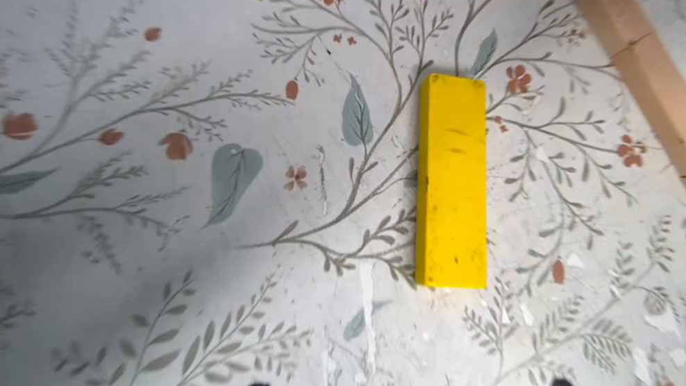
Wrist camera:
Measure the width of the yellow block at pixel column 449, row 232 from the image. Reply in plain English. To fit around the yellow block at pixel column 449, row 232, the fingers should spread 3.1cm.
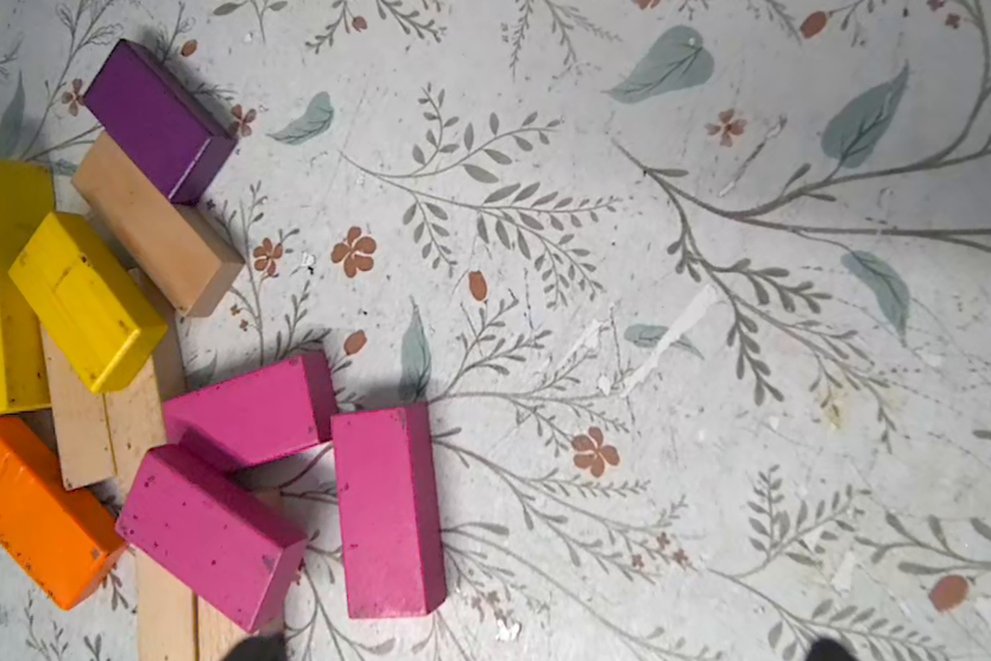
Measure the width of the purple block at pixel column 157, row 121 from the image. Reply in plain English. To fit around the purple block at pixel column 157, row 121, the fingers should spread 3.3cm.
